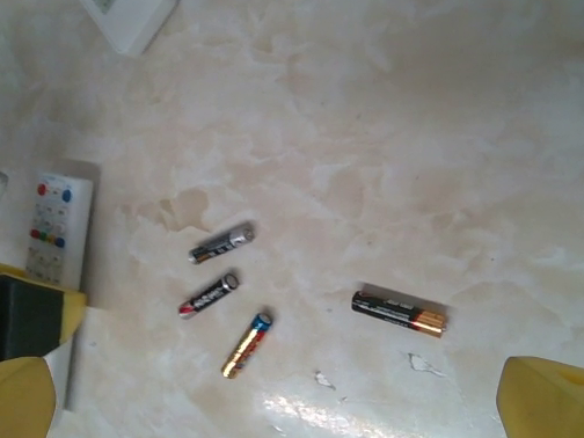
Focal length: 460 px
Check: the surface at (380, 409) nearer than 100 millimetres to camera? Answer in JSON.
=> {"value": false}
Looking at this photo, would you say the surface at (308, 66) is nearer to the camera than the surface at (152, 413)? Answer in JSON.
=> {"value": true}
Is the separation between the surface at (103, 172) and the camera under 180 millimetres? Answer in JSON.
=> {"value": false}
